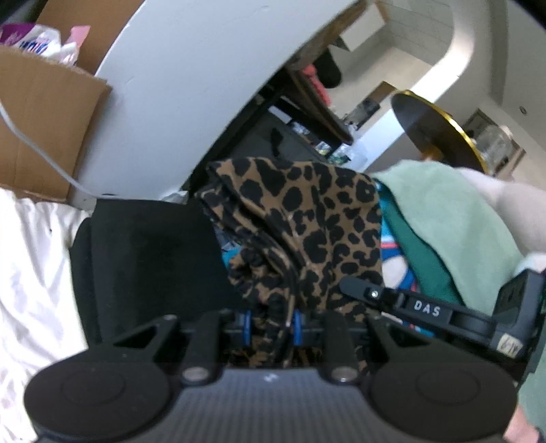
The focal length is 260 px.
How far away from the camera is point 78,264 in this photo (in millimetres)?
209

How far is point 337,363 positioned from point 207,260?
30.5cm

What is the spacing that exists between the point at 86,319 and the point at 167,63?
316mm

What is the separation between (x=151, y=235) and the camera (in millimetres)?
302

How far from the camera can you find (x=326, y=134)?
0.748 metres

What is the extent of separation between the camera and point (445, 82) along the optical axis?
131.0 cm

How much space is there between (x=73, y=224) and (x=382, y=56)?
3.651 metres

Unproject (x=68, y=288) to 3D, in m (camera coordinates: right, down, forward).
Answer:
(-0.211, 0.050, 0.192)

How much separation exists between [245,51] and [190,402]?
0.386 meters

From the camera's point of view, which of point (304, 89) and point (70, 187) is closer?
point (70, 187)

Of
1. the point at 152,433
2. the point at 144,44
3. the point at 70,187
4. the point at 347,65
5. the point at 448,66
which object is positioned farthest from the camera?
the point at 347,65

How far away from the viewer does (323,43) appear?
1.340 ft

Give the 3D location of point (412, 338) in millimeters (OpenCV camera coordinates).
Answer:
(50, 35, 75)

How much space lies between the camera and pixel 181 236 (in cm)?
34.0

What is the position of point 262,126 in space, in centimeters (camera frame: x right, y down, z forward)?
(-2.7, -29.3, 60.2)

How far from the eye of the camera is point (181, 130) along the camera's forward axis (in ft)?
1.121

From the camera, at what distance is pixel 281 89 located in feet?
1.754

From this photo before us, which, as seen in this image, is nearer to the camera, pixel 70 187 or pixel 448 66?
pixel 70 187

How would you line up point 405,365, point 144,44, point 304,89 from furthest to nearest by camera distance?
point 304,89 → point 144,44 → point 405,365

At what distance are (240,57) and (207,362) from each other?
1.218ft

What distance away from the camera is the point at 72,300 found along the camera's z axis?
18.9 centimetres

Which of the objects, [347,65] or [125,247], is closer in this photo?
[125,247]

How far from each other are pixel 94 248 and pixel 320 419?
0.285 meters
